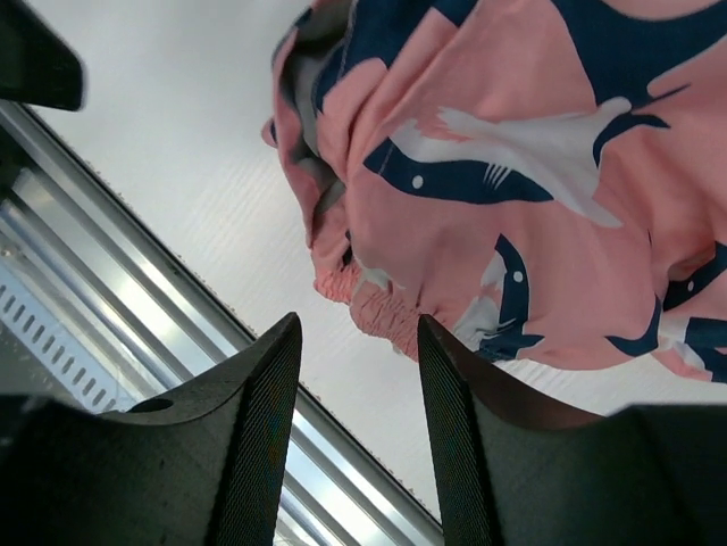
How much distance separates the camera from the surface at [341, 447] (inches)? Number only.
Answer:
11.5
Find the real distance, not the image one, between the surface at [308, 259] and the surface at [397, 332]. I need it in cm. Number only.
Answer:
10.0
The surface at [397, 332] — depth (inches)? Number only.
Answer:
7.8
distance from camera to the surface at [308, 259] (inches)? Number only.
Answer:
10.9
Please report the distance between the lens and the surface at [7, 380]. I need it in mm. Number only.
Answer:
353
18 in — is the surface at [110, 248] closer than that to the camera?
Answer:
Yes
